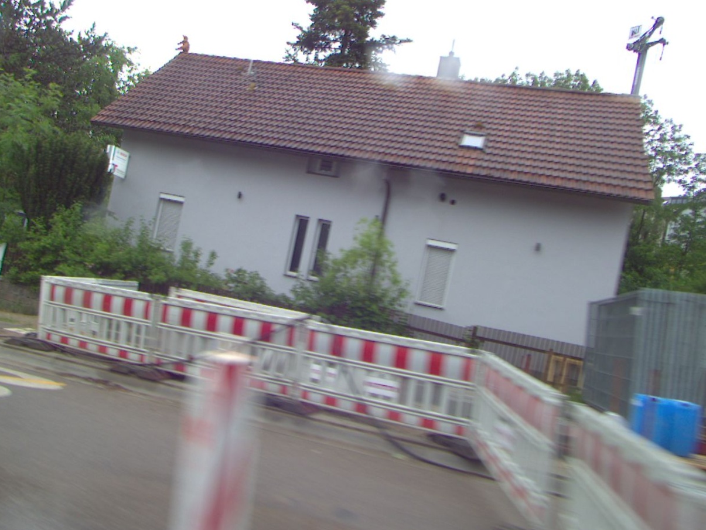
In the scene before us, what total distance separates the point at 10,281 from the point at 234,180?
236 inches

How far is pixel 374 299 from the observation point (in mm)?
12628

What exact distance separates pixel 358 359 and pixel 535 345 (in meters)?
6.45

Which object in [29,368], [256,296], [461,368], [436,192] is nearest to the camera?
[461,368]

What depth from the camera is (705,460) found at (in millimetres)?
7395

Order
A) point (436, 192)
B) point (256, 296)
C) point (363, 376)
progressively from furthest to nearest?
point (436, 192)
point (256, 296)
point (363, 376)

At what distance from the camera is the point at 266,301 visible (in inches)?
507

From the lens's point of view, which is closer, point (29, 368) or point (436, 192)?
point (29, 368)

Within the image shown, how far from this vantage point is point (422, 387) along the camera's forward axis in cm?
806

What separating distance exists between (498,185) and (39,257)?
10724 millimetres

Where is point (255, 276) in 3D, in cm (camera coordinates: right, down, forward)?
(-232, 26, 1348)

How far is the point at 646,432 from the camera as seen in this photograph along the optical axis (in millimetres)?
7355

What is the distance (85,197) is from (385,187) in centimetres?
745

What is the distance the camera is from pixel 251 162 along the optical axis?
15.1 meters

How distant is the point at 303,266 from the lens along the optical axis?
1453 centimetres

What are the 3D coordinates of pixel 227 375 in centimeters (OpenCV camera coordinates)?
(-165, 138, 734)

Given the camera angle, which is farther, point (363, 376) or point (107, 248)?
point (107, 248)

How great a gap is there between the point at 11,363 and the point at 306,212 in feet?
26.8

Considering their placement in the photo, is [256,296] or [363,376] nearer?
[363,376]

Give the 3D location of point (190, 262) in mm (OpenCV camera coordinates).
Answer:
(-3905, -68, 13586)

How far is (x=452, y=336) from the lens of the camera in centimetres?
1233

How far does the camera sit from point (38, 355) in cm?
810

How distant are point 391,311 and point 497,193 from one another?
3768mm
